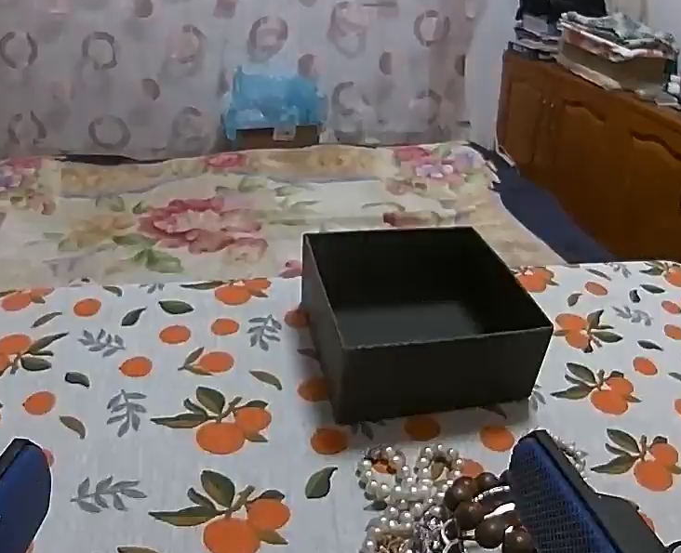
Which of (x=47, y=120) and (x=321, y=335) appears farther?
(x=47, y=120)

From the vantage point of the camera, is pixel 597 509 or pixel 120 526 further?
pixel 120 526

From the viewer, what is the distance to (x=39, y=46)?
1784 mm

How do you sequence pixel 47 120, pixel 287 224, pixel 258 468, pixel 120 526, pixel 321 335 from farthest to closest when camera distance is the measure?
1. pixel 47 120
2. pixel 287 224
3. pixel 321 335
4. pixel 258 468
5. pixel 120 526

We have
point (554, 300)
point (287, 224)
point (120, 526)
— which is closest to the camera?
point (120, 526)

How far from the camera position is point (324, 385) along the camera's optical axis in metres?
0.349

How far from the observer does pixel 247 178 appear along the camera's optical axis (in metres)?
1.402

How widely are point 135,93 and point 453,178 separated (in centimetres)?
125.8

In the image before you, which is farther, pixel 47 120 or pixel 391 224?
pixel 47 120

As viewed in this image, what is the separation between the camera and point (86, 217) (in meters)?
1.191

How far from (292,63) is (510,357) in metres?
2.004

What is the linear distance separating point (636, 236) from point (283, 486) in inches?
66.61

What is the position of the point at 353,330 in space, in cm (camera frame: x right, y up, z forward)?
(0.9, -3.8, 39.9)

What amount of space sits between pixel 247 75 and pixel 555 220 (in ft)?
4.351

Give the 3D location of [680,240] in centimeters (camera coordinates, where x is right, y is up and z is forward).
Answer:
(99.8, 10.6, 146.0)

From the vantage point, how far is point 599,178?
1803 mm

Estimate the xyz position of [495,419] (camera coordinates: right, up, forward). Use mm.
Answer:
(95, -86, 331)

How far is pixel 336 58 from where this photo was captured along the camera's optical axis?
212.3 cm

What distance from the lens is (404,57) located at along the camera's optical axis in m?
2.149

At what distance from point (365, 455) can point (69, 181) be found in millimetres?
1266

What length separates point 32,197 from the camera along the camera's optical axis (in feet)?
3.938

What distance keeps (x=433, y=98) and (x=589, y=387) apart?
205.6 centimetres

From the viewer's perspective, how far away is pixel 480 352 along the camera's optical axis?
1.025 feet
